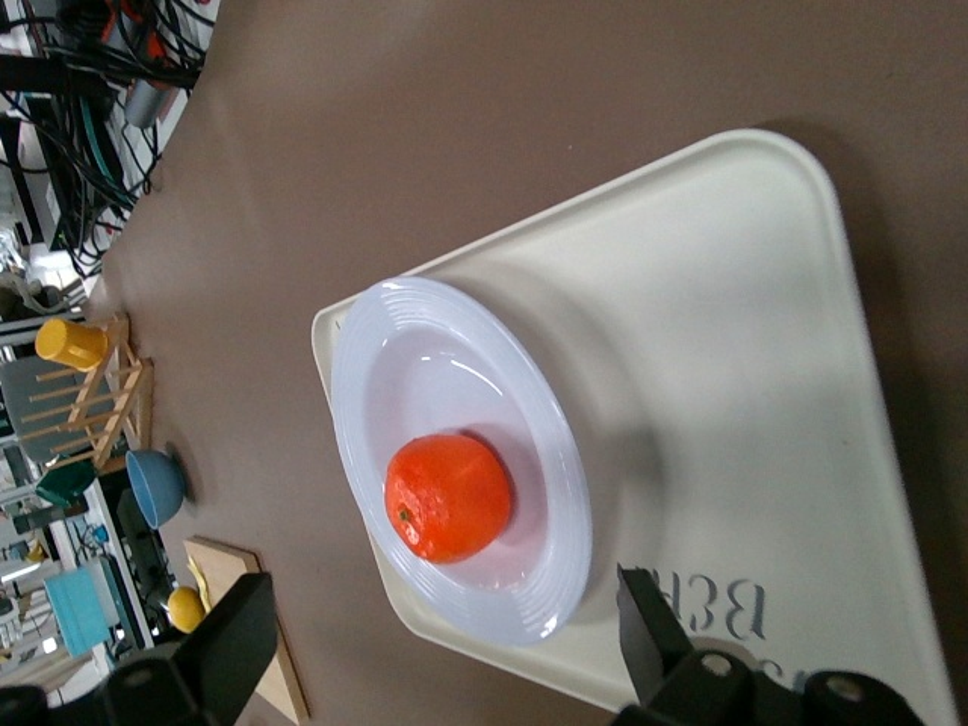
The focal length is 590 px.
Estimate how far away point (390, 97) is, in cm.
34.4
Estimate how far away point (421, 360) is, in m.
0.383
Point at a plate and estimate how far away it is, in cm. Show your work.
Location: (425, 362)
Endpoints: (389, 280), (533, 641)
Size in pixels = √((533 − 389)² + (641 − 280)²) = 389 px
Physical size ≈ 23.4 cm
Distance from the camera = focal length × physical size / size in pixels = 590 × 23.4 / 389 = 35.5 cm
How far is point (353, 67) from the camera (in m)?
0.363
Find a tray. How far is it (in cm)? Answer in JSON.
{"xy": [681, 301], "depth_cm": 24.1}
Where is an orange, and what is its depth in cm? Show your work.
Location: (448, 487)
Endpoints: (419, 438), (476, 552)
Size in pixels = √((476 − 419)² + (552 − 438)²) = 127 px
Physical size ≈ 7.1 cm
Distance from the camera = focal length × physical size / size in pixels = 590 × 7.1 / 127 = 33.0 cm
